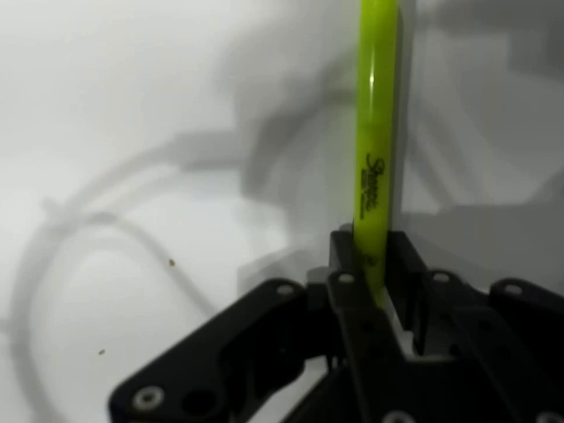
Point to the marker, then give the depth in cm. (377, 118), 14.6 cm
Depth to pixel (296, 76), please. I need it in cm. 15.5 cm
